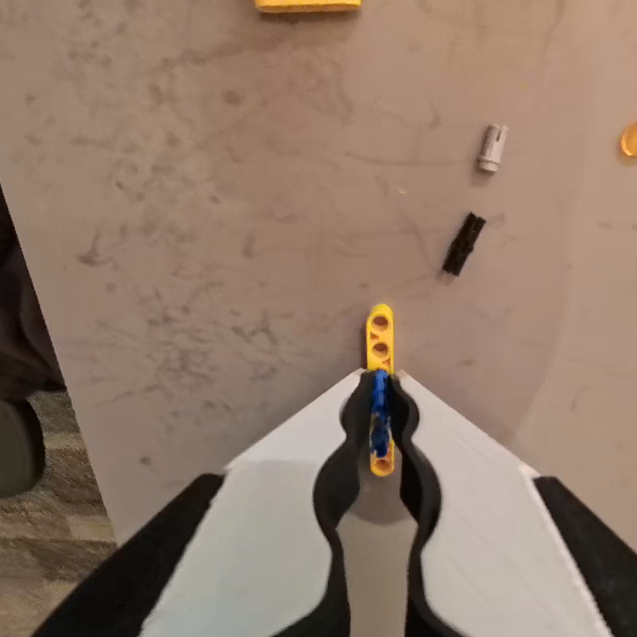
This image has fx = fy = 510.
Check whether the distance from the camera to the table at (237, 213) exceeds 0.1 m. Return a boolean.
true
Check whether the distance from the camera to the thin yellow beam at (380, 339) exceeds 0.07 m. Return a boolean.
true
Check whether the distance from the camera to the spot at pixel (289, 379) exceeds 0.2 m. Return a boolean.
false
Check whether the distance from the camera to the spot at pixel (306, 154) exceeds 0.3 m. Return a boolean.
false
Check whether the distance from the camera to the spot at pixel (370, 508) exceeds 0.078 m. Return a boolean.
true
